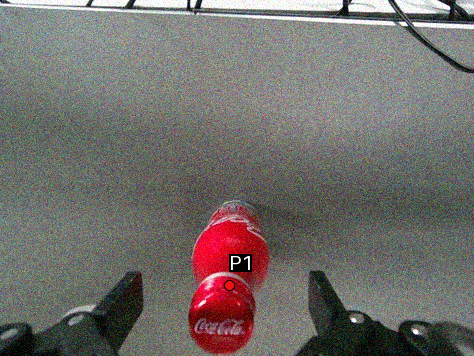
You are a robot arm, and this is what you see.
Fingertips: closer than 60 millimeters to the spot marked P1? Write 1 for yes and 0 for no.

1

